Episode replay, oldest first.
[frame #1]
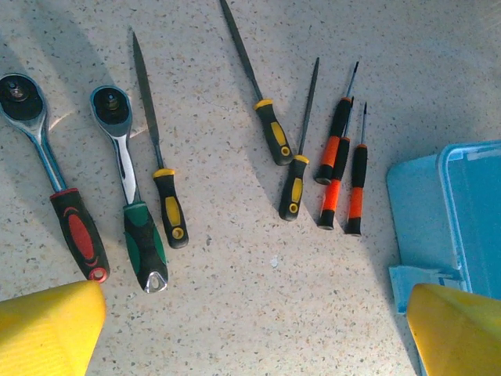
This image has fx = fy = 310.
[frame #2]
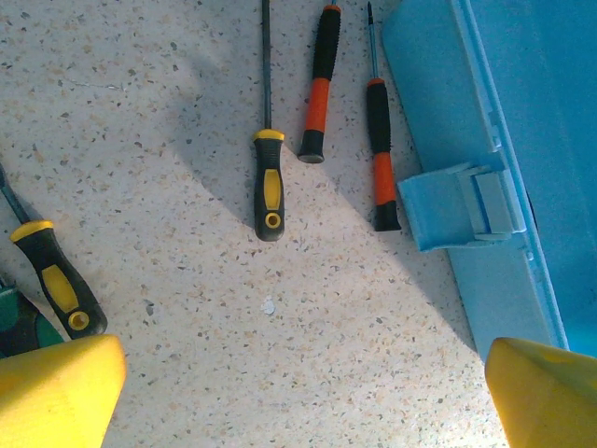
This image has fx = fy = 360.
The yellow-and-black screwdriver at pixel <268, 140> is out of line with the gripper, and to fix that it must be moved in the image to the right.
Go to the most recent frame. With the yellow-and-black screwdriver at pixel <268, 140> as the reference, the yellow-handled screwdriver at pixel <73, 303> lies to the left in the picture.
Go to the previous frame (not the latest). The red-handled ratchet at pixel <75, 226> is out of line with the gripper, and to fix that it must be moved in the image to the right.
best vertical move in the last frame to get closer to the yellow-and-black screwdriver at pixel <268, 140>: up
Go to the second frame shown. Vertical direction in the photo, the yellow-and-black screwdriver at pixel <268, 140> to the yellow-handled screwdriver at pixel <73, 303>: down.
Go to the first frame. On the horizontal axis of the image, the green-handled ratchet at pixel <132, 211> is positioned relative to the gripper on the left.
